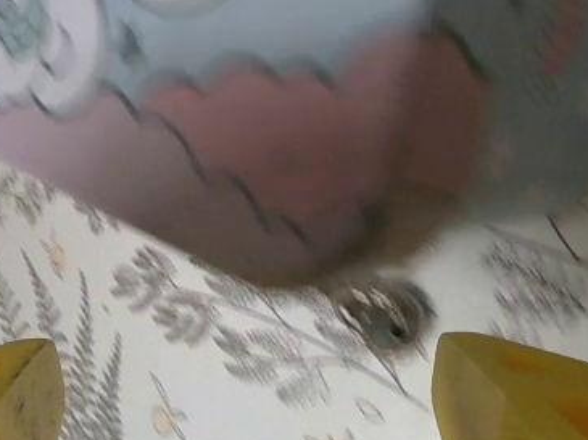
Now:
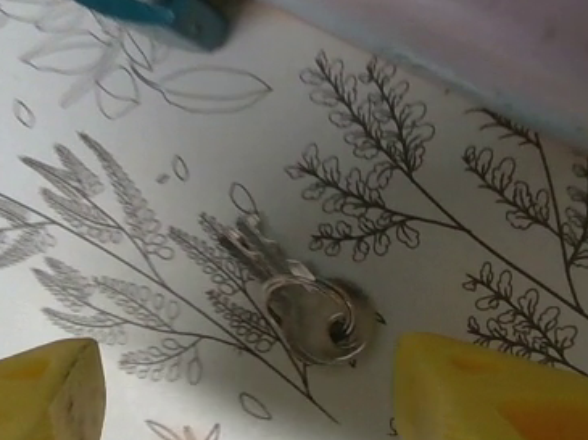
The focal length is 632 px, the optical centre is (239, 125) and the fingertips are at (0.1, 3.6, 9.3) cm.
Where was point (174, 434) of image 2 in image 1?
out of view
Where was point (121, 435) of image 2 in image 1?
out of view
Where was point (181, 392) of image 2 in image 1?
[319, 407]
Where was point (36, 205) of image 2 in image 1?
[203, 290]
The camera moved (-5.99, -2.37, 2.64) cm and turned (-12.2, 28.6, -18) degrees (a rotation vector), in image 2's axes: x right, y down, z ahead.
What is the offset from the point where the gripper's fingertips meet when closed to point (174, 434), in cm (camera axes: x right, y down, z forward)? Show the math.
Match in image 1: out of view, so can't triangulate
Estimated depth ≈ 11.6 cm
Right of the camera = (x - centre x) * depth / focal length = (174 - 239) * 11.6 / 632 = -1.2 cm
Down from the camera = (y - centre y) * depth / focal length = (434 - 125) * 11.6 / 632 = 5.7 cm
From the fingertips = (right, down, depth) - fingertips = (-1.2, 5.7, 11.6) - (0.1, 3.6, 9.3) = (-1.3, 2.1, 2.3) cm
Would the fingertips close on that exact spot? no
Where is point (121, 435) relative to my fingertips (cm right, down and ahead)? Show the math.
Match in image 1: out of view, so can't triangulate
Estimated depth ≈ 11.9 cm
Right of the camera = (x - centre x) * depth / focal length = (121 - 239) * 11.9 / 632 = -2.2 cm
Down from the camera = (y - centre y) * depth / focal length = (435 - 125) * 11.9 / 632 = 5.8 cm
From the fingertips = (right, down, depth) - fingertips = (-2.2, 5.8, 11.9) - (0.1, 3.6, 9.3) = (-2.3, 2.2, 2.6) cm
Would the fingertips close on that exact spot? no
